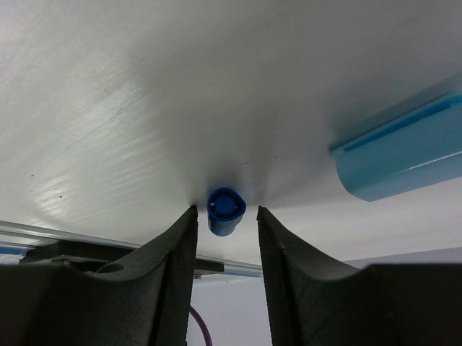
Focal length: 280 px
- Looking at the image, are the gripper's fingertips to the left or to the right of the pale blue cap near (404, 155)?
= left
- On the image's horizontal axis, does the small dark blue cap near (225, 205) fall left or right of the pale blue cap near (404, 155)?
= left
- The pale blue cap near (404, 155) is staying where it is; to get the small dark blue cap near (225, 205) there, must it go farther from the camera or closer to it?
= closer
